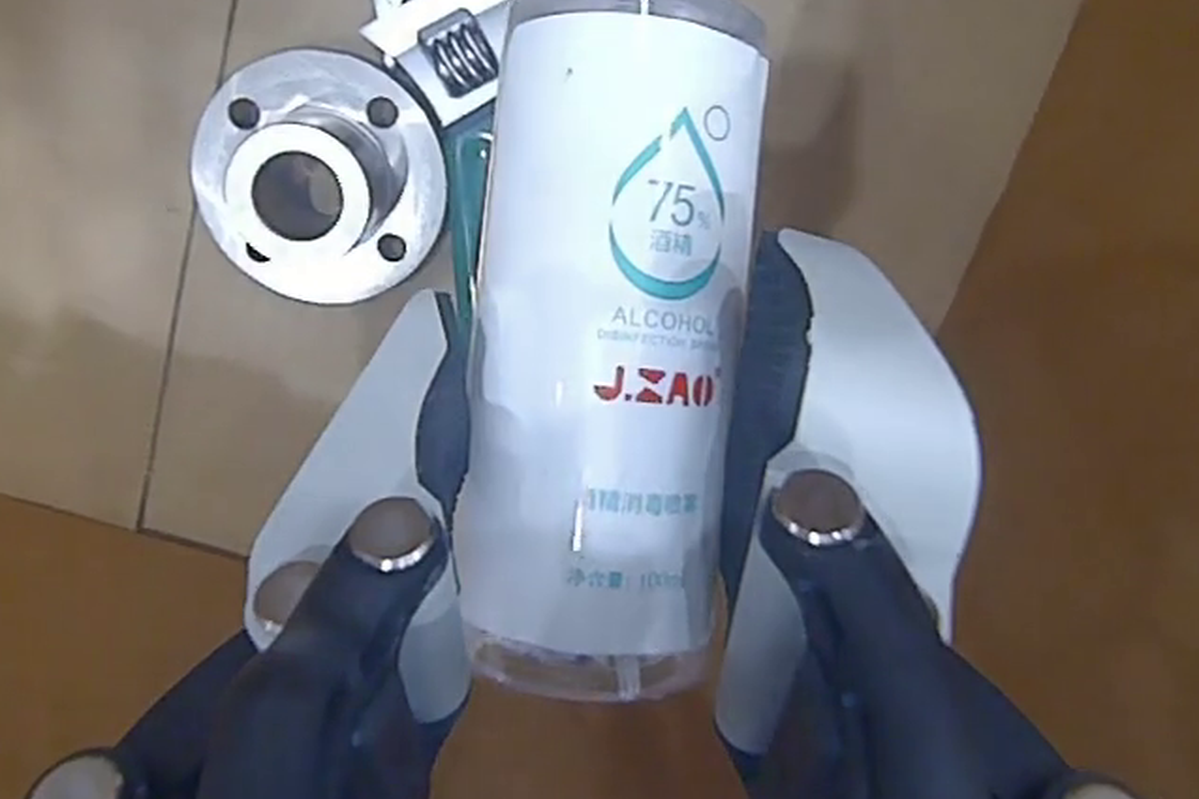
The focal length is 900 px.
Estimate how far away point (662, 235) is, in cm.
11.3
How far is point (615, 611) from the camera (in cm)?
11.1
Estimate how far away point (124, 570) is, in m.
0.22
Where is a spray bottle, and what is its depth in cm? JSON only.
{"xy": [611, 303], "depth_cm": 11.1}
